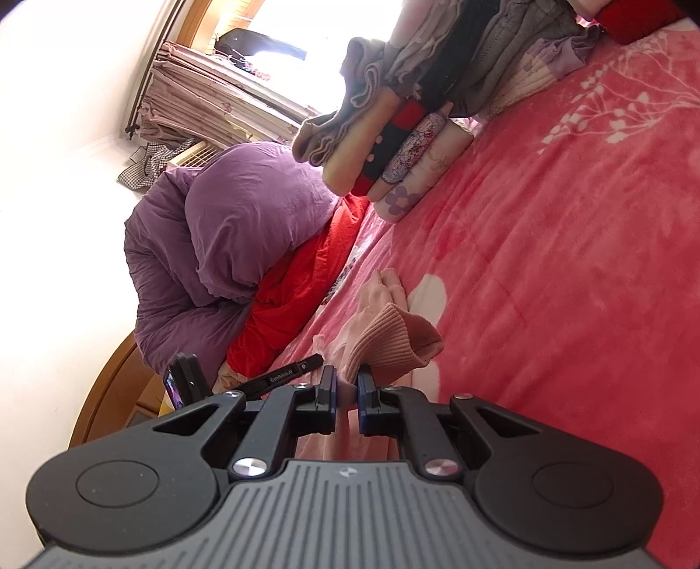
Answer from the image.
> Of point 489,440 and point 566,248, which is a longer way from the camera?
point 566,248
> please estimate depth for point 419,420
approximately 75 millimetres
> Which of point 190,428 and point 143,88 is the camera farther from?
point 143,88
